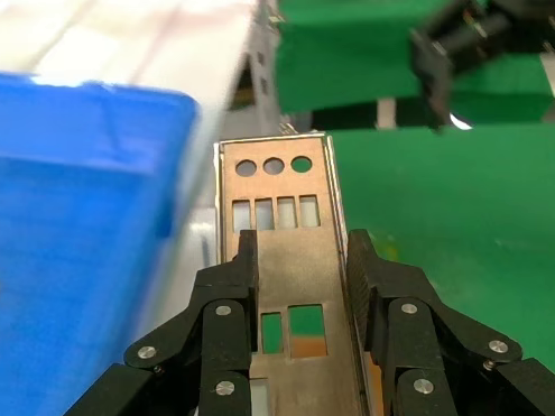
1. Checking: how far is the spot at pixel (123, 191) from the spot at pixel (196, 67)?
[A] 37 cm [B] 68 cm [C] 21 cm
[C]
2. Could you work out the distance between the spot at pixel (329, 317) and the spot at pixel (70, 56)?
[A] 106 cm [B] 10 cm [C] 49 cm [D] 22 cm
[C]
3. Which is closer: the spot at pixel (14, 102), the spot at pixel (70, 56)?
[A] the spot at pixel (70, 56) [B] the spot at pixel (14, 102)
[B]
